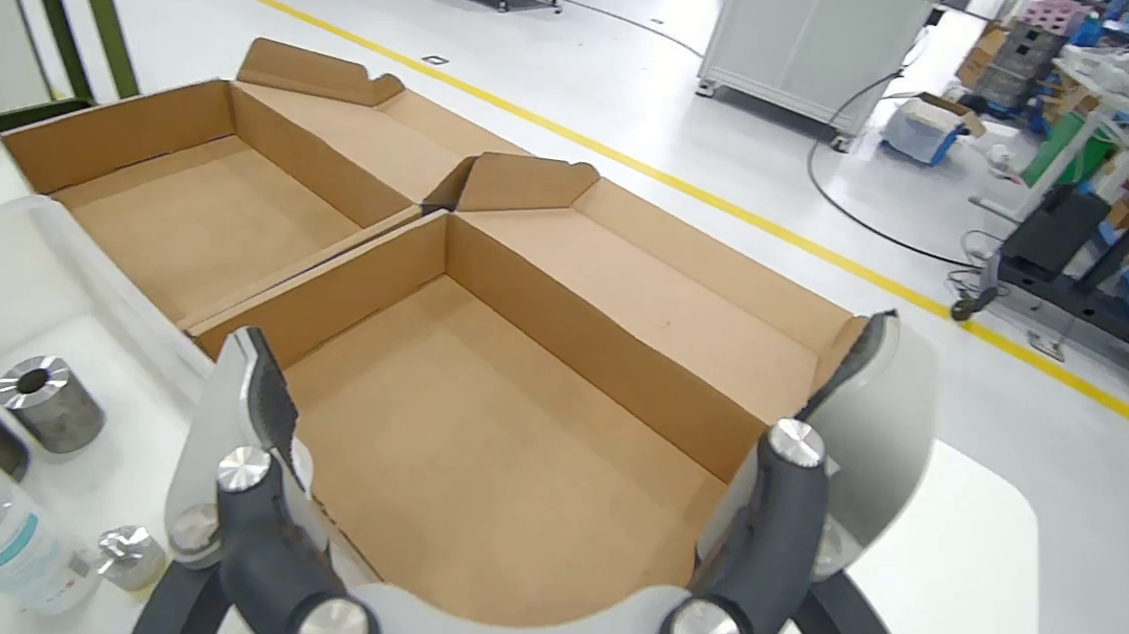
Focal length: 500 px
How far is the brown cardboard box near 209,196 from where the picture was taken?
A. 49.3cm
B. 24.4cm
A. 49.3cm
